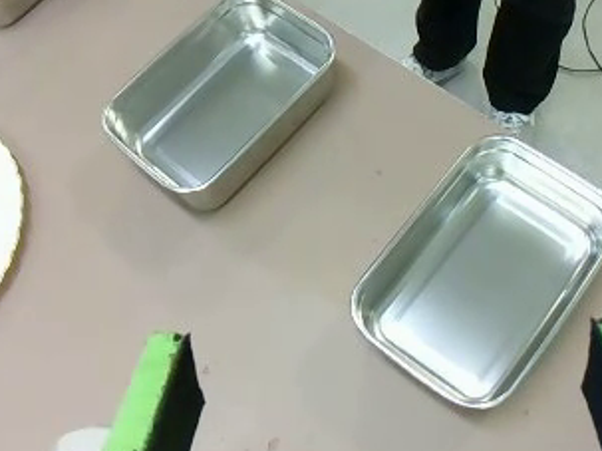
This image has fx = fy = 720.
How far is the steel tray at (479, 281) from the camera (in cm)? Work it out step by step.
True size ≈ 13.3 cm
Opposite edges: (416, 215), (560, 323)
Size in the image = sqrt((560 - 416)^2 + (323 - 215)^2) = 180 px
Distance from the camera = focal length * true size / size in the image = 720 * 13.3 / 180 = 53.2 cm
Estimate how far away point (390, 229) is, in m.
0.565
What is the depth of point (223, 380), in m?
0.516
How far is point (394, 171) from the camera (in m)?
0.590
